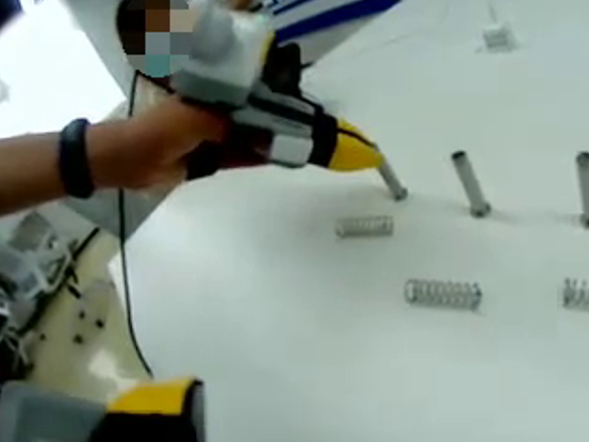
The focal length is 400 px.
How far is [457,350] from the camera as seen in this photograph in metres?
0.217

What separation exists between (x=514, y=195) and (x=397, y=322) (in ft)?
0.442

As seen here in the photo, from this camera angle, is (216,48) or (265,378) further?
(265,378)

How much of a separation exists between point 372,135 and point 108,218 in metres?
0.790

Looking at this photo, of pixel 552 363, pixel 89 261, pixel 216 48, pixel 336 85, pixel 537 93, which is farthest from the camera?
pixel 89 261

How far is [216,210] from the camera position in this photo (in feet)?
1.894

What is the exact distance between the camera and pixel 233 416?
286 millimetres

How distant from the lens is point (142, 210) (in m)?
1.006

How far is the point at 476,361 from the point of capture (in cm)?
20.4

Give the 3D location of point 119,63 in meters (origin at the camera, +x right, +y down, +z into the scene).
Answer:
(-2.040, -1.628, 3.859)

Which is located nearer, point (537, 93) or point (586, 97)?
point (586, 97)

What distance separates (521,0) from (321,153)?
0.586 metres

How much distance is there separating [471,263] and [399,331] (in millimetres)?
70

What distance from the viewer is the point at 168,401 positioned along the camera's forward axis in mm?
97

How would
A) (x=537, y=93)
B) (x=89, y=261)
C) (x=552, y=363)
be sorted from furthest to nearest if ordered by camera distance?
(x=89, y=261) > (x=537, y=93) > (x=552, y=363)

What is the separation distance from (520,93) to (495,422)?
1.132ft

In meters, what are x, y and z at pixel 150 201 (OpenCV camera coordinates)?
(-0.387, -0.046, 1.005)

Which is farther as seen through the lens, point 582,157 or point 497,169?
point 497,169

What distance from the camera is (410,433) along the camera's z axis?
19.8 cm

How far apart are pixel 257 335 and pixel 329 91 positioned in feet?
1.593

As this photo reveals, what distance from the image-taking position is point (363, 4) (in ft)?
8.935

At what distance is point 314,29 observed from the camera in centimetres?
333.9

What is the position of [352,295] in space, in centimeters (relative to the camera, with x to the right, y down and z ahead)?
(4.3, 5.8, 30.3)
